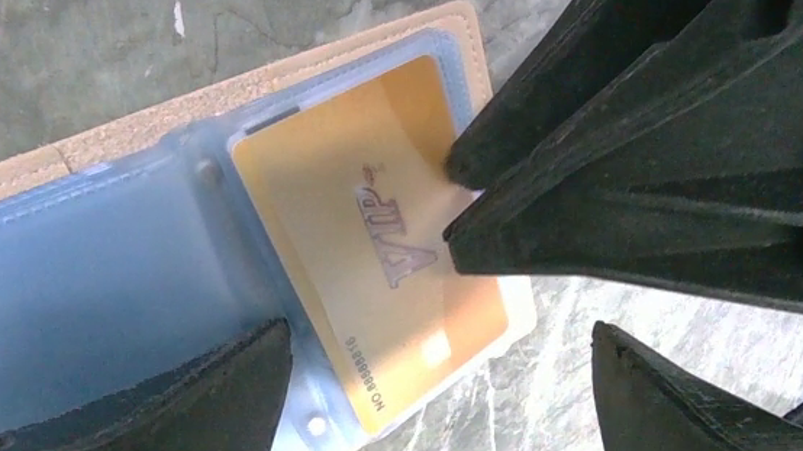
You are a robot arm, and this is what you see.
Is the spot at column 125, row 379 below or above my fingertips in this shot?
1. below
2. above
1
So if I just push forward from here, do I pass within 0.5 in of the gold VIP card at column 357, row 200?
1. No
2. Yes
1
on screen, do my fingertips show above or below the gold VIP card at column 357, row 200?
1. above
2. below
2
